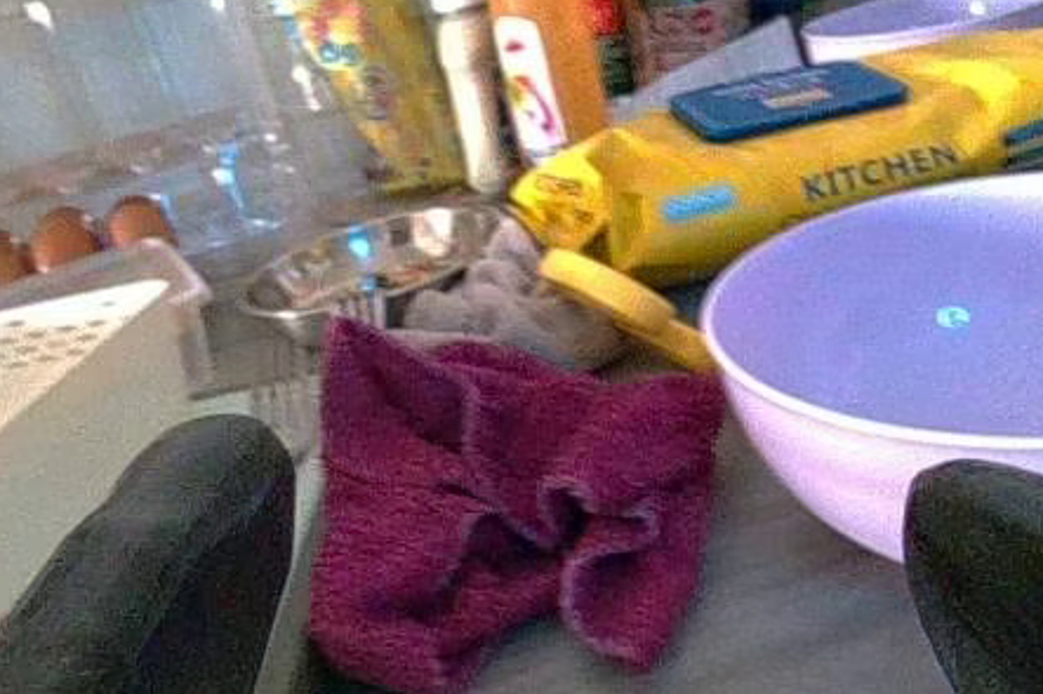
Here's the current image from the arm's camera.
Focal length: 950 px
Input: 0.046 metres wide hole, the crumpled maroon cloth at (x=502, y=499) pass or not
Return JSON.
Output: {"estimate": false}
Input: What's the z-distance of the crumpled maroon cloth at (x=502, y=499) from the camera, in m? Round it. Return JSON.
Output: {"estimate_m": 0.24}
